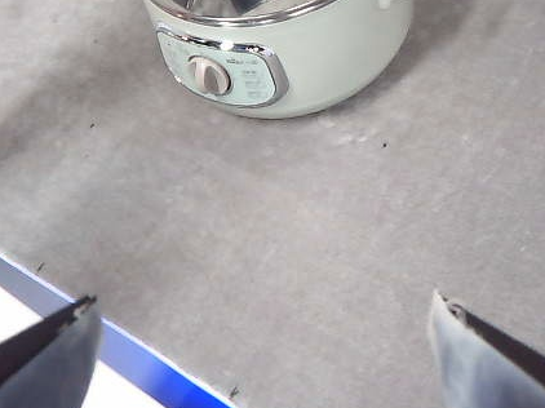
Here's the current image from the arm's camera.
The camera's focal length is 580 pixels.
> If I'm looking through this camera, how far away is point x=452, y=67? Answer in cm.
54.1cm
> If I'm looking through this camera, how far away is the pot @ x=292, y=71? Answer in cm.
47.5cm
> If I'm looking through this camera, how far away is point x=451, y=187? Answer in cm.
48.2cm
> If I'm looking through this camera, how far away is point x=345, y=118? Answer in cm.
53.9cm
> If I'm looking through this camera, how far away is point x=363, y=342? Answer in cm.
43.7cm
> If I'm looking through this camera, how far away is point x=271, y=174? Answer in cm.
52.6cm
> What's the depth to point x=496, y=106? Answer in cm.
51.1cm
